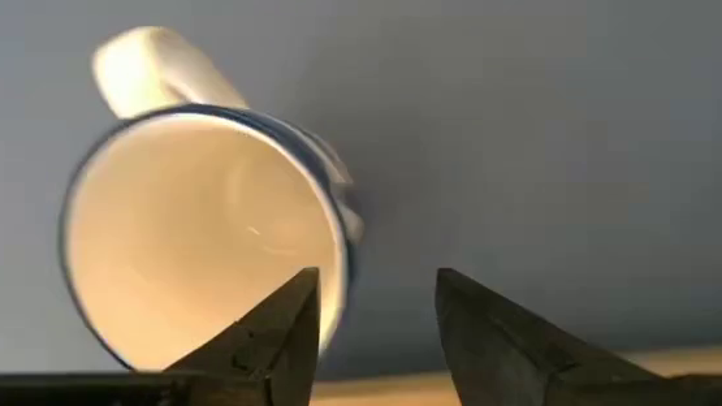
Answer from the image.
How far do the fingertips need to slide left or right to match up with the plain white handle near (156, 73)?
Left by 69 mm.
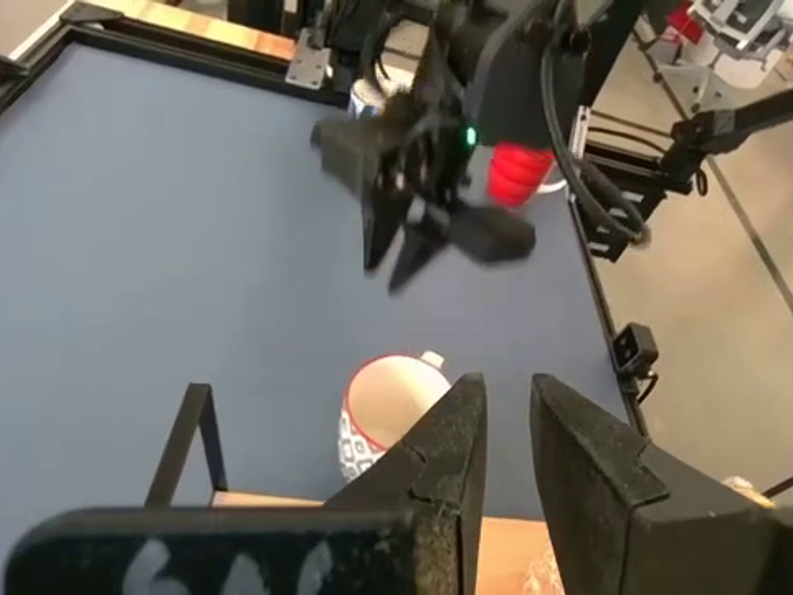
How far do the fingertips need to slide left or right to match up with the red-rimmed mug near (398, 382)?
Left by 58 mm.
